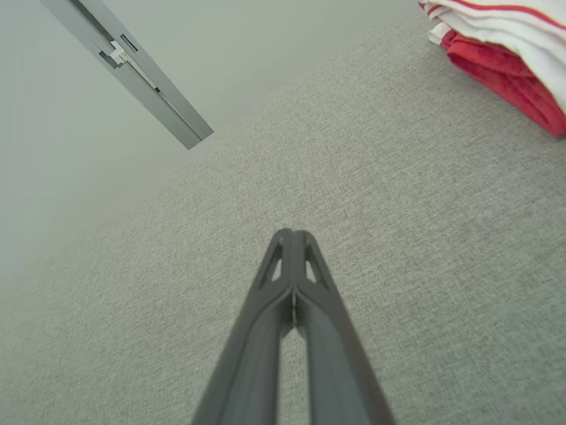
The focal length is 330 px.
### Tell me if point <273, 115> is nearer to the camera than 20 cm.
no

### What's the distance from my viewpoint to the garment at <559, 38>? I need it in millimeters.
The camera is 144 mm from the garment at <559, 38>.

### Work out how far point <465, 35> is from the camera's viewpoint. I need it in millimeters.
I'd estimate 191 mm.

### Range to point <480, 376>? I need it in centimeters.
Roughly 12.2 cm.

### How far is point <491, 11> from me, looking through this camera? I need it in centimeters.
Maybe 17.4 cm.

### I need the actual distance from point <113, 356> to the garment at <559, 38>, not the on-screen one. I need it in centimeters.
Around 31.7 cm, point to point.

